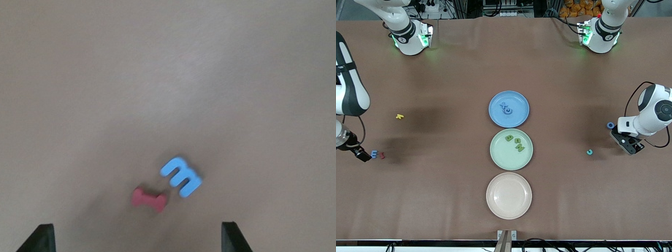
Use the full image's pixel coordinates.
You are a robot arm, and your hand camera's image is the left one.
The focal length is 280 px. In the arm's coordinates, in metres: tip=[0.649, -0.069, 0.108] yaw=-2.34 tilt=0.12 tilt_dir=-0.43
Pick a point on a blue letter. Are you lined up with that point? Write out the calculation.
Blue letter: at (182, 176)
Where the gripper would land: (150, 184)
Gap right in the image: about 0.030 m
Gap up in the image: about 0.009 m
Image right, in the arm's axes = (cos(yaw), sin(yaw)) = (cos(-2.34), sin(-2.34)) = (-0.696, -0.718)
Image up, in the arm's axes = (-sin(yaw), cos(yaw)) = (0.718, -0.696)
Move = gap right * image right + gap up * image up = 0.030 * (-0.696, -0.718) + 0.009 * (0.718, -0.696) = (-0.014, -0.028) m
New position = tip + move = (0.649, -0.069) + (-0.014, -0.028) = (0.635, -0.097) m
Length of the move = sqrt((-0.014)^2 + (-0.028)^2) = 0.031 m
Lined up (within 0.02 m)? 0.031 >= 0.02, so no
